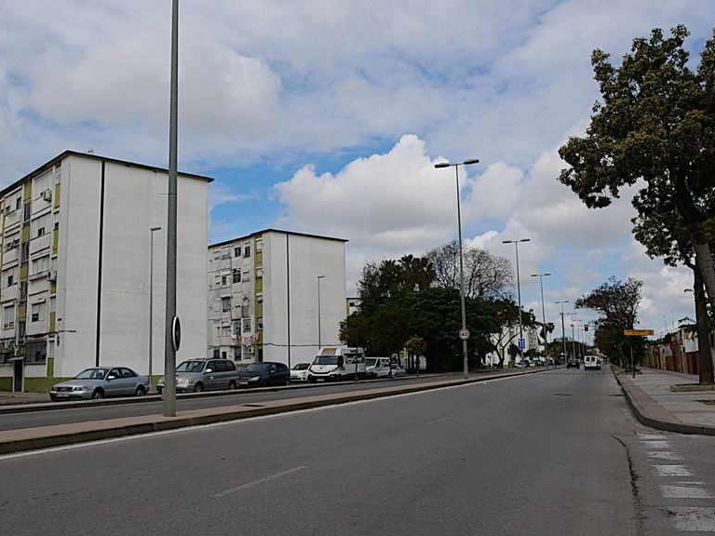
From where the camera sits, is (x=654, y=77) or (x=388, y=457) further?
(x=654, y=77)

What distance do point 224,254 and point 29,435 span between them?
218 feet

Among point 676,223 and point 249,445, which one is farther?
point 676,223

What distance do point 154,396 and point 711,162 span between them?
68.8 ft

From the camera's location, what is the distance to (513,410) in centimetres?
1795

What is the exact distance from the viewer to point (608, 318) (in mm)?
69468

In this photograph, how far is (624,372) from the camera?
175ft

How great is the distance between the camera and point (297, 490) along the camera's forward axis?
7481mm

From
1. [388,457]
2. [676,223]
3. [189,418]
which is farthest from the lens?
[676,223]

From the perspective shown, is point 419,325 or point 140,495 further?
point 419,325

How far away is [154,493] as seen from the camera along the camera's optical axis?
24.1ft

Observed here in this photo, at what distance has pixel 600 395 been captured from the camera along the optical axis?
2530cm

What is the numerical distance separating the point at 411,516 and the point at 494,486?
1754 mm

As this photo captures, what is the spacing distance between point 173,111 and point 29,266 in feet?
131

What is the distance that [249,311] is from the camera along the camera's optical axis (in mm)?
71756

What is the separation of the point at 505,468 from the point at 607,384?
2824 centimetres

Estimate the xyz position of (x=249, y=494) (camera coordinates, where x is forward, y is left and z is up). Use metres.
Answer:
(7.26, 1.07, -2.26)

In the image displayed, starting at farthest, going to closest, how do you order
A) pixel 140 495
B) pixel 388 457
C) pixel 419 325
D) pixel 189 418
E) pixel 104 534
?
pixel 419 325
pixel 189 418
pixel 388 457
pixel 140 495
pixel 104 534

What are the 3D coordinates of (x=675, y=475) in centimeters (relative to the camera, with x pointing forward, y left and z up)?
(844, -366, -240)

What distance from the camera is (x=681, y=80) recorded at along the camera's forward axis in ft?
57.7

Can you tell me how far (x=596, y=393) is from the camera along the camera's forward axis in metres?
27.1

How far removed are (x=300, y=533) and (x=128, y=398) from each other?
23.5 metres

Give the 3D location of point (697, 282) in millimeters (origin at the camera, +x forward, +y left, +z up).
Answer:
(25168, -11669, -498)
